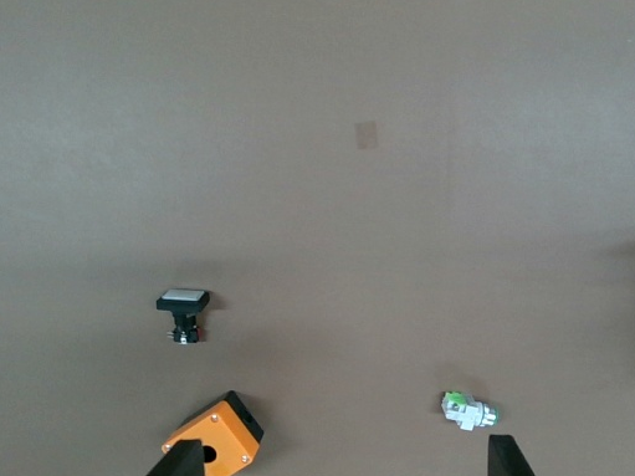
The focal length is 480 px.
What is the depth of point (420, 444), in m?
0.604
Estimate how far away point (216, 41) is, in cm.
52.3
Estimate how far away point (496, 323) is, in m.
0.580
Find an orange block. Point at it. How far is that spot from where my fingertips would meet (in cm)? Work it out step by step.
Where the fingertips would meet: pixel (348, 448), depth ~ 16.4 cm
Orange block: pixel (224, 425), depth ~ 52.6 cm
Ahead = object depth - fingertip depth = 52.6 - 16.4 = 36.2 cm
Right of the fingertips ~ -15.9 cm
Down from the fingertips ~ 11.2 cm
Distance = sqrt(ahead**2 + right**2 + down**2) = sqrt(36.2**2 + (-15.9)**2 + 11.2**2) = 41.1 cm
